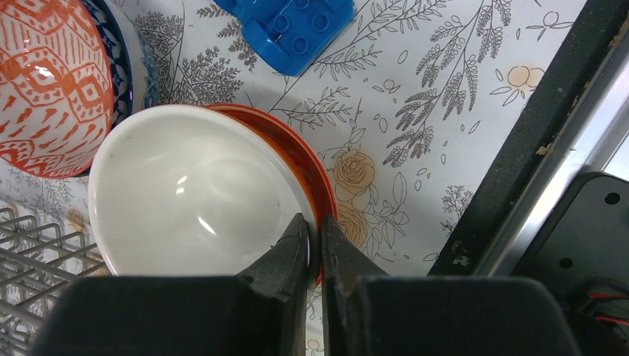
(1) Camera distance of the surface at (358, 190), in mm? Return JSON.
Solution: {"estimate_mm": 206}
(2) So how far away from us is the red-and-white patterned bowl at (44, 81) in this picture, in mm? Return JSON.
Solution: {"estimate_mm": 215}
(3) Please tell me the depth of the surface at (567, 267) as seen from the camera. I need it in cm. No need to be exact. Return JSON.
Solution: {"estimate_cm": 17}
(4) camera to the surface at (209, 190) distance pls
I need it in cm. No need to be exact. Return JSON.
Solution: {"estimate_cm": 18}
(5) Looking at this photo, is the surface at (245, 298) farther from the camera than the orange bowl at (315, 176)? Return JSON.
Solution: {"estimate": false}
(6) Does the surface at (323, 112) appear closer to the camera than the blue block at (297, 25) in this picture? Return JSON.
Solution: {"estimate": false}
